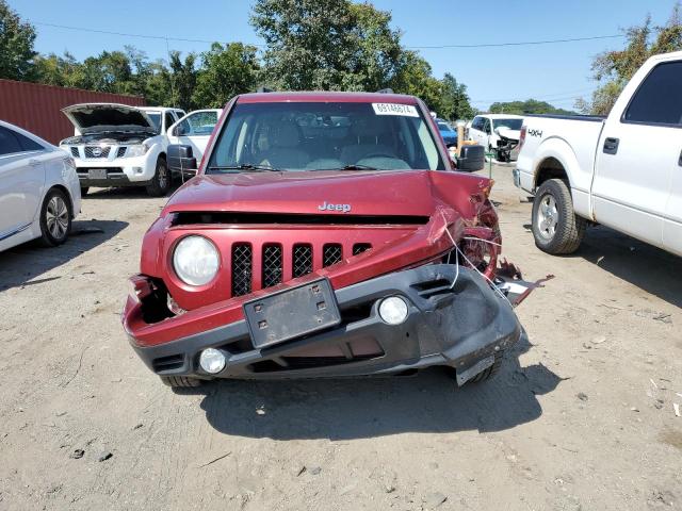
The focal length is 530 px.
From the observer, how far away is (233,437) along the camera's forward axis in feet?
8.98

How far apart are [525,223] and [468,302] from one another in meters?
6.43

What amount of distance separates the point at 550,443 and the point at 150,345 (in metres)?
2.00

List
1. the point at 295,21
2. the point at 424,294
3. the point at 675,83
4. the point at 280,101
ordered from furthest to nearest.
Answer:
the point at 295,21
the point at 675,83
the point at 280,101
the point at 424,294

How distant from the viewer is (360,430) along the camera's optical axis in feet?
9.09

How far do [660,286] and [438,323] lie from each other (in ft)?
13.3

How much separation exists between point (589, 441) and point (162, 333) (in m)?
2.17

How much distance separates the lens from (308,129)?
364 cm

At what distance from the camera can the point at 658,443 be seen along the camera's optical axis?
106 inches

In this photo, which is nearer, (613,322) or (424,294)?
(424,294)

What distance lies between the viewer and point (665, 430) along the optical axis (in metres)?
2.81

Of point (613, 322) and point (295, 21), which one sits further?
point (295, 21)

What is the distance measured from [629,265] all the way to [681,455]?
371cm

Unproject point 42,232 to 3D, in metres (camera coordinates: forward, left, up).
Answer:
(6.35, 3.59, 0.28)

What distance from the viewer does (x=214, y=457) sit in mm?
2582

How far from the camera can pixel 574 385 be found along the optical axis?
128 inches

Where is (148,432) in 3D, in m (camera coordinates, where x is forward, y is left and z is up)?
(2.78, 1.01, -0.93)

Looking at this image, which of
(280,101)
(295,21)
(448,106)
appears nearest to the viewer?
(280,101)

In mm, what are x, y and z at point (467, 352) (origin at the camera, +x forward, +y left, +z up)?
(2242, -536, -414)

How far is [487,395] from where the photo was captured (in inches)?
122

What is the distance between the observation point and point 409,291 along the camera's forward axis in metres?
2.08

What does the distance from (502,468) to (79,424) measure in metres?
2.21
